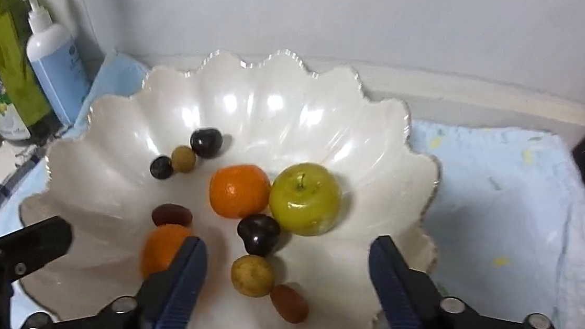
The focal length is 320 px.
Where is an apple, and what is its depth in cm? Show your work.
Pixel: (305, 198)
Edges: (270, 191), (341, 206)
Apparent size = sqrt((341 - 270)**2 + (206 - 191)**2) = 73 px
Real size ~ 4.6 cm
Depth = focal length * real size / apparent size = 320 * 4.6 / 73 = 20.2 cm
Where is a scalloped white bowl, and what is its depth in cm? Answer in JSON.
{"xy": [278, 116], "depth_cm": 28.6}
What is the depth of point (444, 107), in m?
0.282
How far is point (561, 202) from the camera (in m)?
0.201
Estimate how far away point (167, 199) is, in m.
0.251
